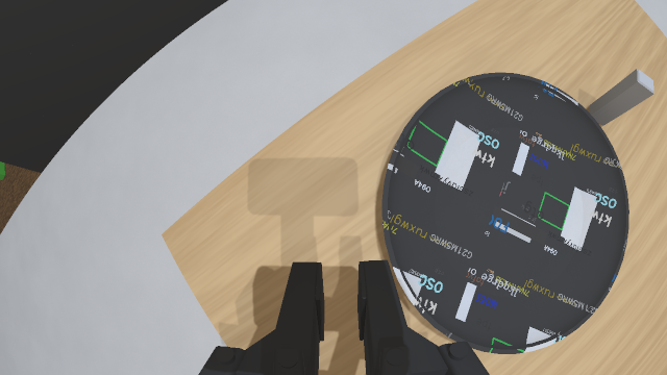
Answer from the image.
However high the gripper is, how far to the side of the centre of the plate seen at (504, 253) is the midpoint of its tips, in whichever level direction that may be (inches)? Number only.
3.5
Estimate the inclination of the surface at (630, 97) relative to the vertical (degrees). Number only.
0
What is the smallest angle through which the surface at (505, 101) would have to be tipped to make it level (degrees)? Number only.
27
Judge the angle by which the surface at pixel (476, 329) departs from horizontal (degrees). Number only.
32
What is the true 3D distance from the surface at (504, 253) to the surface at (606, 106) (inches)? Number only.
4.1
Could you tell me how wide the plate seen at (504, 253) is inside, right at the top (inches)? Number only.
5.3
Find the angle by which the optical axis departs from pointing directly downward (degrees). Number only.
13
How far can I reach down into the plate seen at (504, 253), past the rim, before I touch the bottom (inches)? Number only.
0.5
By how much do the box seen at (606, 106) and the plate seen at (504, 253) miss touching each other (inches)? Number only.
0.4
